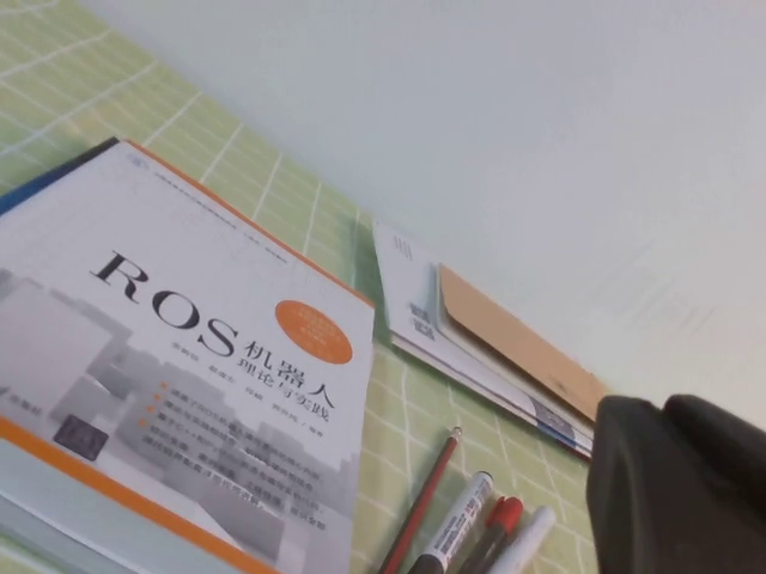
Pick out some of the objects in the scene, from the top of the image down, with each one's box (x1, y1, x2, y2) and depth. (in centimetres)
- dark blue book: [0, 138, 120, 216], 33.3 cm
- white ROS book: [0, 142, 373, 574], 29.4 cm
- white ROS book: [373, 221, 592, 457], 64.3 cm
- brown notebook: [439, 265, 607, 421], 63.0 cm
- red pencil: [378, 427, 462, 574], 35.7 cm
- white marker: [408, 471, 493, 574], 35.6 cm
- red pen: [458, 497, 523, 574], 43.9 cm
- white marker: [487, 506, 557, 574], 41.4 cm

